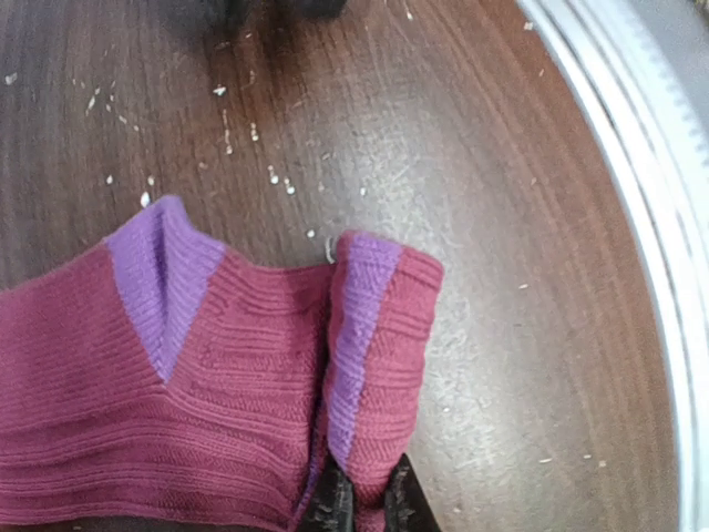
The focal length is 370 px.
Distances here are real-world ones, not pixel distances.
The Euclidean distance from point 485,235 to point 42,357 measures 14.7 cm.
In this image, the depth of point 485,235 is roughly 12.2 cm.
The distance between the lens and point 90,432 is 8.0 cm.
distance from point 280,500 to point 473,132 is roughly 13.8 cm
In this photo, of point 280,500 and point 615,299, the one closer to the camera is point 280,500.
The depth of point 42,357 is 7.9 cm.
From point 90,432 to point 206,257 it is 6.4 cm.
